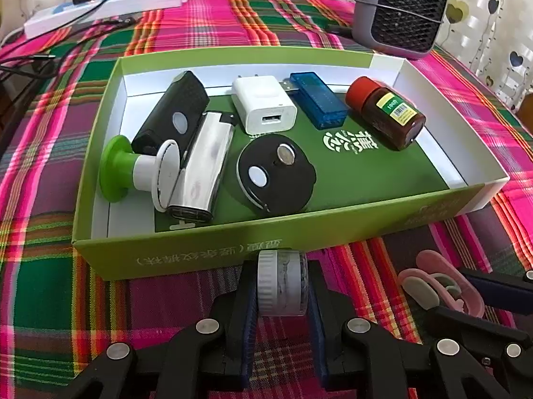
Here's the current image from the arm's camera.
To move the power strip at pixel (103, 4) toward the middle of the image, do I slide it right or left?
right
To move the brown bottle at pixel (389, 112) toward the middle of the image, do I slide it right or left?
left
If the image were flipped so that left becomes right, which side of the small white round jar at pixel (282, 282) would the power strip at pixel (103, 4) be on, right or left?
right
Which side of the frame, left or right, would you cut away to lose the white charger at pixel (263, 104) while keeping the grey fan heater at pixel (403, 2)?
left
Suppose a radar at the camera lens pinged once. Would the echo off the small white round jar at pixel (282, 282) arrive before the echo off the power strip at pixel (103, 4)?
yes
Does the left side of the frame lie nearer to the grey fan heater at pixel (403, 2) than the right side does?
no
